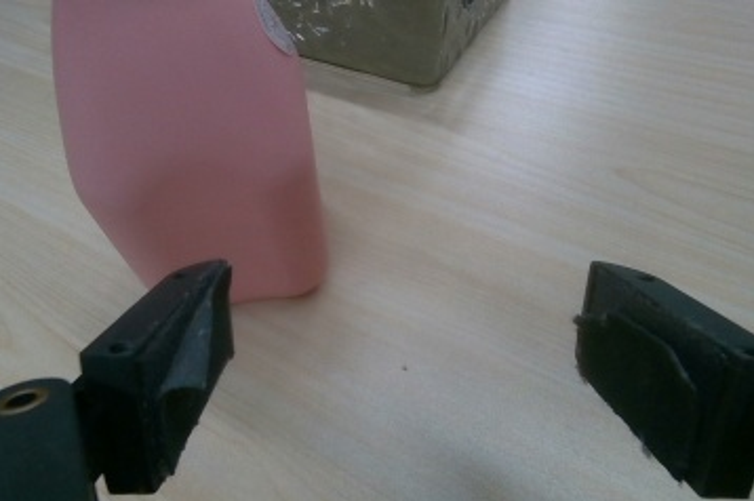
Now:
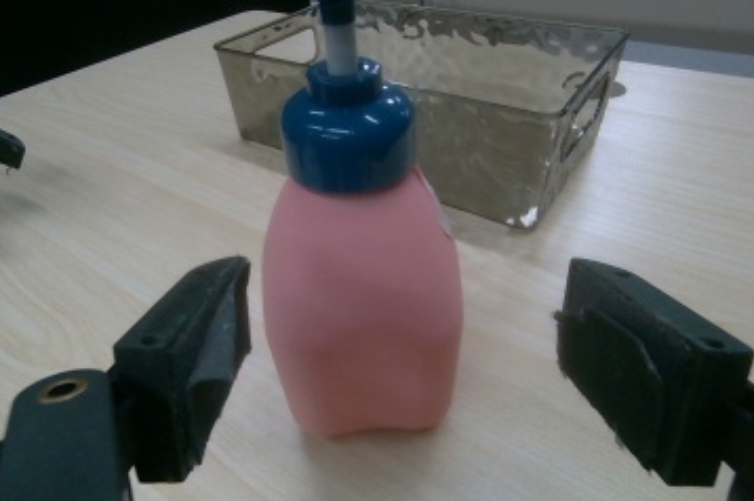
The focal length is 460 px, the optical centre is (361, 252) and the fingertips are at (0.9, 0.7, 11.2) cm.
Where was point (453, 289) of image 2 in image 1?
[295, 116]
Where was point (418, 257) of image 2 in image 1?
[236, 72]
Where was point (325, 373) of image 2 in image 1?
[157, 229]
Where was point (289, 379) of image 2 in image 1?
[121, 242]
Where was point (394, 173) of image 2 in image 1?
out of view
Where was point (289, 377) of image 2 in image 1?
[120, 239]
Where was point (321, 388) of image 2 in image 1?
[160, 249]
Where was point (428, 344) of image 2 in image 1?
[269, 186]
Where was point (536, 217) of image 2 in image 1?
[438, 72]
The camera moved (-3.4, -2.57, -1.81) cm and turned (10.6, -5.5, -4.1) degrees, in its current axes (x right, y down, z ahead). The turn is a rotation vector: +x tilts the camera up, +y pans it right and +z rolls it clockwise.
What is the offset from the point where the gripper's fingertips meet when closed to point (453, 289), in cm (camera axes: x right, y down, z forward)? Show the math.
In image 1: (295, 116)
Lens distortion: small
With the camera's turn undone = (295, 116) rotated by (-10.6, 5.5, 4.1) degrees = (348, 203)
Disparity in x = 348 - 453 = -105 px
Pixels from centre = 348 - 361 = -13 px
Depth = (focal length · move right - pixels from centre · move ahead) / disparity = (460 · (-3.4) - (-13) · (-1.81)) / (-105) = (-1564 - 23.53) / (-105) = -1587.53 / (-105) = 15.1 cm
Right of the camera = (x - centre x) · depth / focal length = (453 - 361) · 15.1 / 460 = 3.0 cm
Down from the camera = (y - centre y) · depth / focal length = (289 - 252) · 15.1 / 460 = 1.2 cm
From the fingertips = (right, down, depth) - fingertips = (3.0, 1.2, 15.1) - (0.9, 0.7, 11.2) = (2.1, 0.5, 3.9) cm
Would the fingertips close on that exact spot? no
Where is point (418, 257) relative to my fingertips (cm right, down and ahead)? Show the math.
In image 1: (236, 72)
Lens distortion: small
With the camera's turn undone = (236, 72) rotated by (-10.6, 5.5, 4.1) degrees = (297, 161)
Disparity in x = 297 - 418 = -121 px
Pixels from centre = 297 - 361 = -64 px
Depth = (focal length · move right - pixels from centre · move ahead) / disparity = (460 · (-3.4) - (-64) · (-1.81)) / (-121) = (-1564 - 115.84) / (-121) = -1679.84 / (-121) = 13.9 cm
Right of the camera = (x - centre x) · depth / focal length = (418 - 361) · 13.9 / 460 = 1.7 cm
Down from the camera = (y - centre y) · depth / focal length = (257 - 252) · 13.9 / 460 = 0.2 cm
From the fingertips = (right, down, depth) - fingertips = (1.7, 0.2, 13.9) - (0.9, 0.7, 11.2) = (0.8, -0.5, 2.7) cm
Would the fingertips close on that exact spot? no
